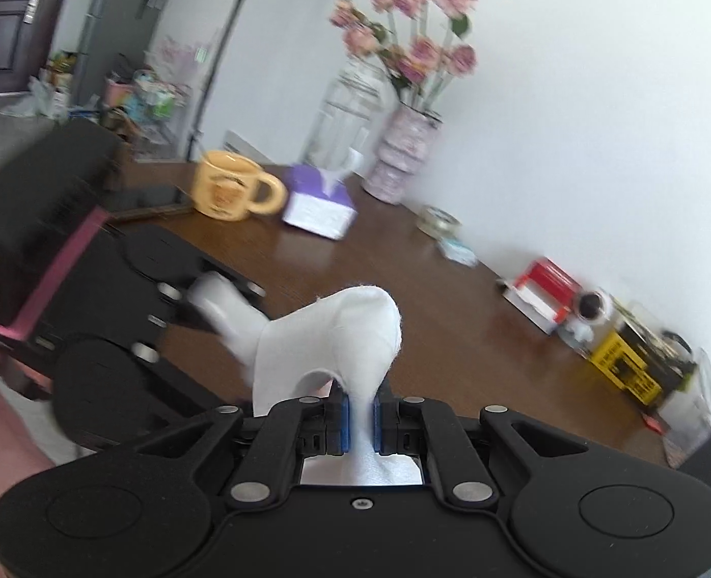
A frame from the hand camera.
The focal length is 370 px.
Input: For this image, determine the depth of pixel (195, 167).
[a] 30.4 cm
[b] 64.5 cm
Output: b
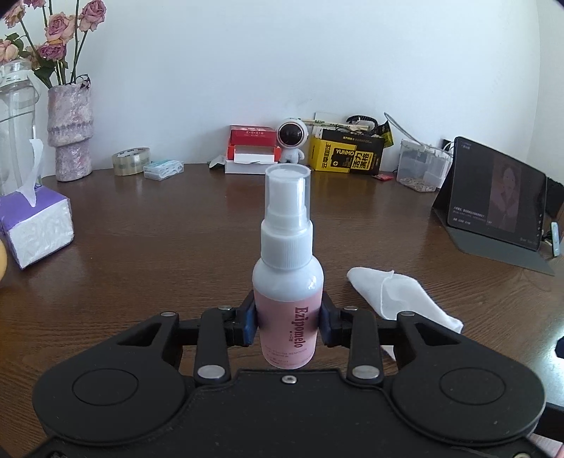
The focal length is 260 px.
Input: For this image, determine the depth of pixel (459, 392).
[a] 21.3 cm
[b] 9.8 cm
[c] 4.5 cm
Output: c
